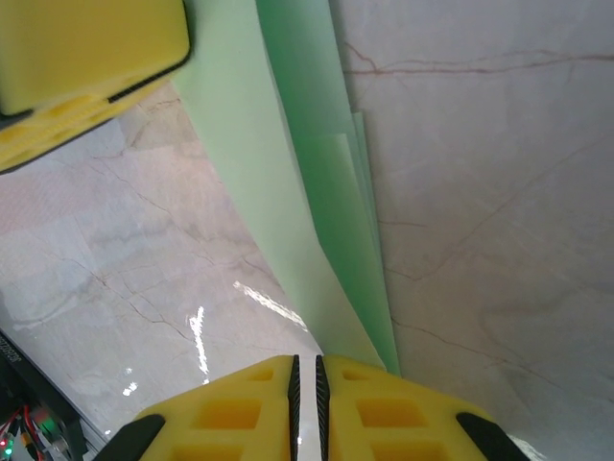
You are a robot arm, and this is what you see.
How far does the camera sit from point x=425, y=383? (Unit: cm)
Approx. 8.3 centimeters
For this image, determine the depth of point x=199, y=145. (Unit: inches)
Approx. 3.8 inches
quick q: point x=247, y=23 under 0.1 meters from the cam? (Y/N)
Y
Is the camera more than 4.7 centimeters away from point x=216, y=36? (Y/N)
Y
